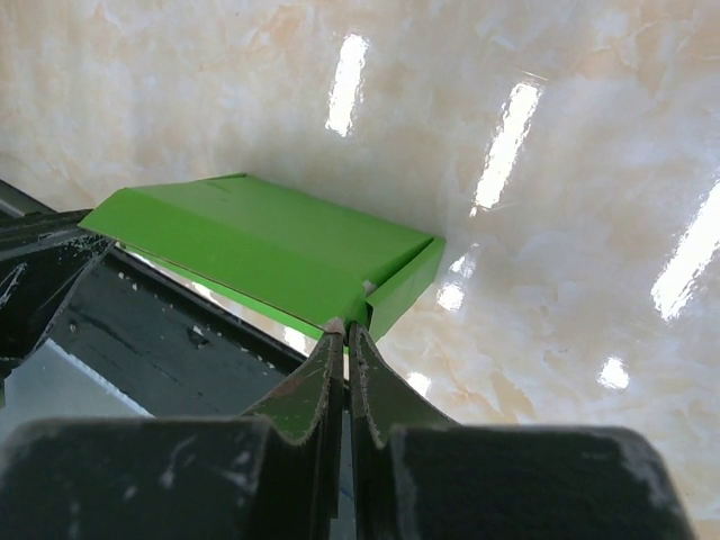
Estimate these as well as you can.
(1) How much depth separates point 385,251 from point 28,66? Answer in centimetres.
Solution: About 13.9 cm.
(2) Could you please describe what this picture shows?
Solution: A dark gripper reaches toward a green folded box above a shiny, cream-coloured marbled surface, with dark equipment at the left.
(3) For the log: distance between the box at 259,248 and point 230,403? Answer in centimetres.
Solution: About 19.7 cm.
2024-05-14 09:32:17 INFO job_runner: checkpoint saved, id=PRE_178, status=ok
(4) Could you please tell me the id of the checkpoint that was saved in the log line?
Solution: The checkpoint id is PRE_178.
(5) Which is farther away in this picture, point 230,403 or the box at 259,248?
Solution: Point 230,403.
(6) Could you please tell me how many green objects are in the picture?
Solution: One
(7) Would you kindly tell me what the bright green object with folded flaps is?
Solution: A folded cardboard or paper box
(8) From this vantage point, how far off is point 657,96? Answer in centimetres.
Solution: About 15.9 cm.
